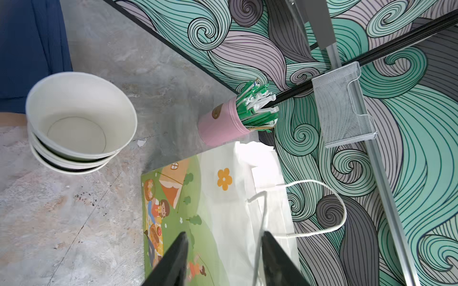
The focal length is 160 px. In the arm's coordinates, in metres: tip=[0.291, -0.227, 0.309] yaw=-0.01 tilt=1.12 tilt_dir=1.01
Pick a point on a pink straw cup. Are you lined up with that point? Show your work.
Pink straw cup: pixel (220, 126)
Where the gripper would land, going straight down: (96, 229)
Offset right in the image ≈ 0.206 m
Offset up in the image ≈ 0.240 m
Image right, in the arm's axes = (cos(yaw), sin(yaw)) = (cos(-0.01), sin(-0.01)) = (1.000, -0.010)
Image up, in the arm's axes = (-sin(yaw), cos(yaw)) = (0.010, 1.000)
Move = offset right × image right + offset up × image up = 0.206 × (1.000, -0.010) + 0.240 × (0.010, 1.000) = (0.208, 0.238) m
Target = tip + move = (0.291, -0.227) + (0.208, 0.238) = (0.499, 0.011) m
Length of the move = √(0.208² + 0.238²) = 0.316 m
Lined up (within 0.02 m)? 0.316 ≥ 0.02, so no
